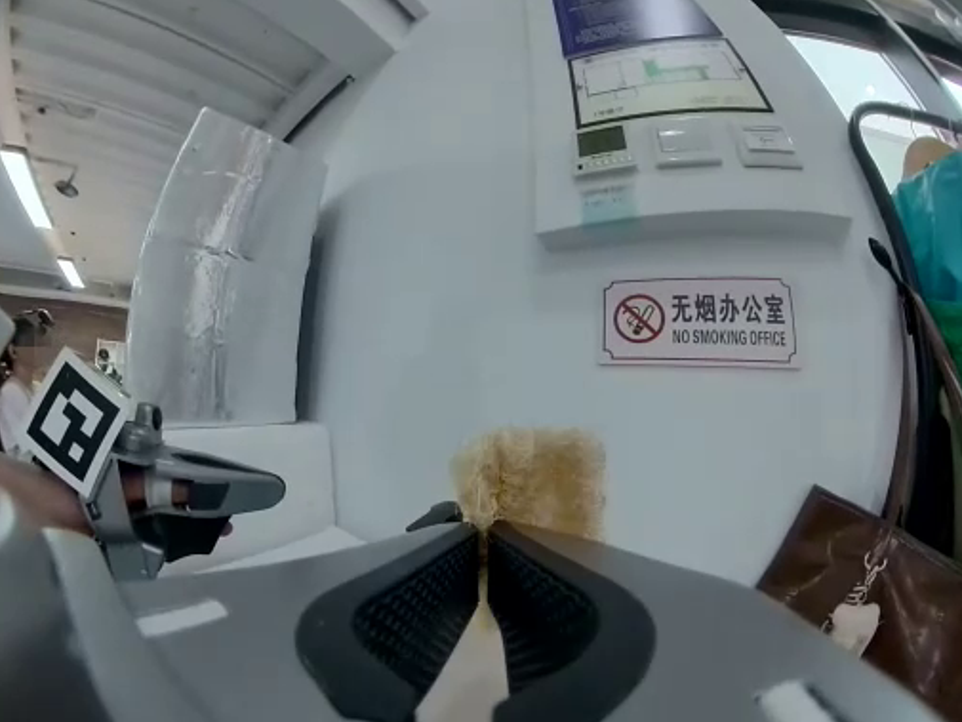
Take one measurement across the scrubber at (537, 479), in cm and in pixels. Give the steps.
Actual size ≈ 6.5 cm
Endpoints: (449, 472), (603, 485)
Apparent size = √((603 − 449)² + (485 − 472)²) = 155 px
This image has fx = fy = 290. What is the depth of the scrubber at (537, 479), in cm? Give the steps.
Distance = focal length × actual size / apparent size = 290 × 6.5 / 155 = 12.2 cm
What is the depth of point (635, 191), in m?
0.303
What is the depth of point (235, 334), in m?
0.472
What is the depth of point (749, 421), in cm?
26.8
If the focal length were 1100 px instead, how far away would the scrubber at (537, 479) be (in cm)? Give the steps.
Distance = focal length × actual size / apparent size = 1100 × 6.5 / 155 = 46.1 cm
